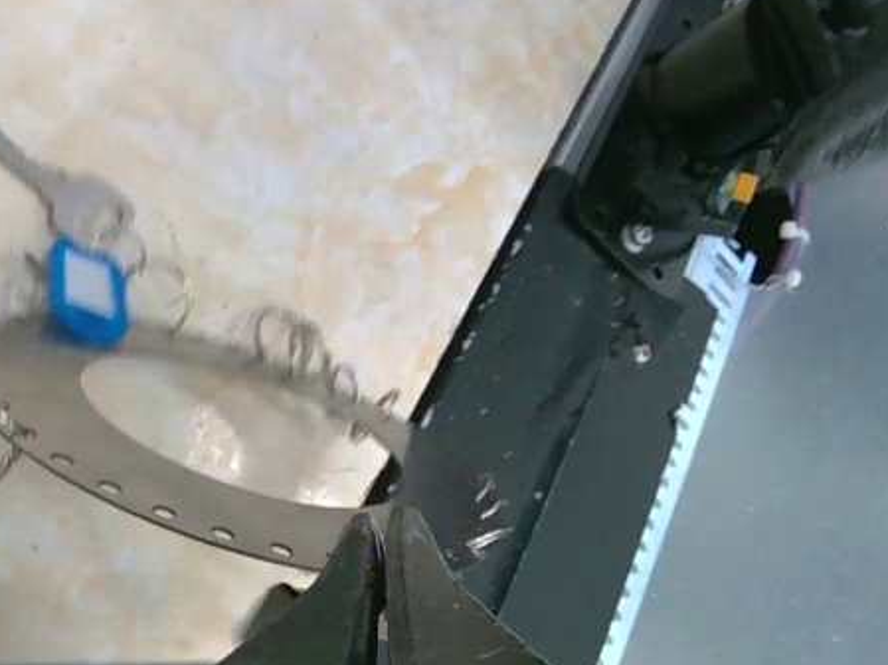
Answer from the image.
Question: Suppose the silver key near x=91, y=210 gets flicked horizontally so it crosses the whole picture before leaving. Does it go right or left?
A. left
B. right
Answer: B. right

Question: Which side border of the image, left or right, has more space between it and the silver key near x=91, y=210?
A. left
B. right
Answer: B. right

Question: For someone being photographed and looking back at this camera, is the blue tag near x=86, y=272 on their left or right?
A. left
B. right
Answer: B. right

